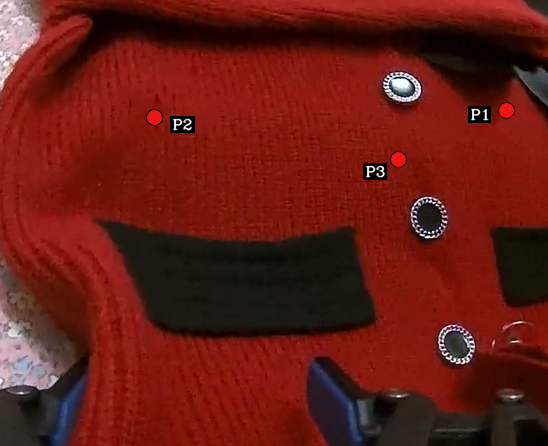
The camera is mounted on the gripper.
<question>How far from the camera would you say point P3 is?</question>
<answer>About 25.5 centimeters.</answer>
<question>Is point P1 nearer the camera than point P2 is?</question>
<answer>no</answer>
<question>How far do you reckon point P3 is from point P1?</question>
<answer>Around 10.4 centimeters, point to point.</answer>
